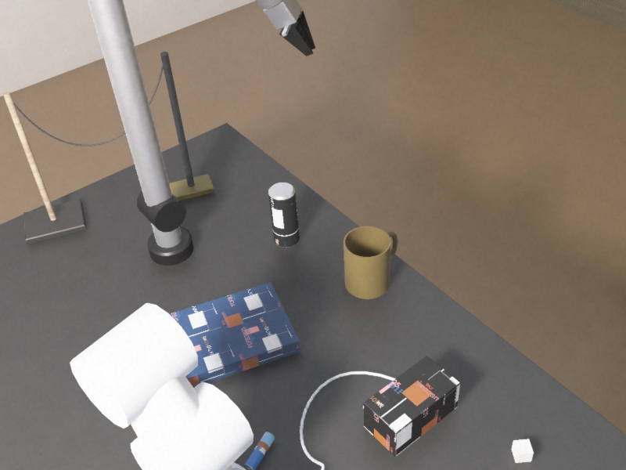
Q1. Which sits in front relative to the camera, the mug at x=368, y=270 or the battery at x=259, y=451?
A1. The battery is in front.

Q2. Which sits in front relative to the camera, the spot at pixel x=167, y=64 or the cube at x=522, y=450?
A2. The cube at x=522, y=450 is in front.

Q3. Which sits in front relative to the camera, the spot at pixel x=357, y=278 or the box at x=411, y=405?
A3. The box at x=411, y=405 is in front.

Q4. Which sits in front relative to the camera, the spot at pixel x=424, y=224 or the spot at pixel x=161, y=302?
A4. The spot at pixel x=161, y=302 is in front.

Q5. Which sits in front relative to the camera, the spot at pixel x=161, y=312 or the spot at pixel x=227, y=150?
A5. The spot at pixel x=161, y=312 is in front.

Q6. Along the viewing direction, how far away is the spot at pixel x=117, y=428?
A6. Estimated at 124 centimeters.

Q7. what is distance between the cube at x=522, y=450 and the box at x=411, y=405
A7. Straight line: 18 centimeters.

